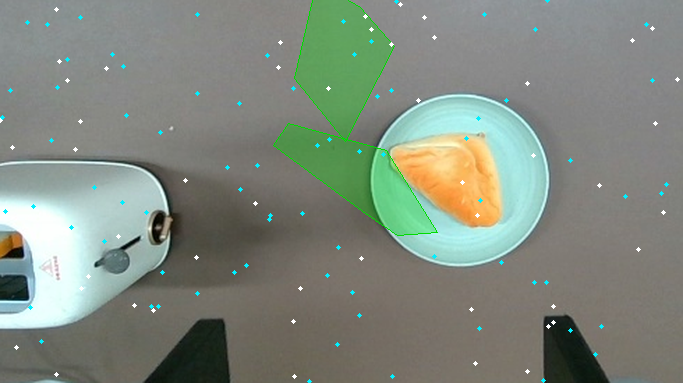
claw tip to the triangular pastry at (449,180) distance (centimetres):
43.3
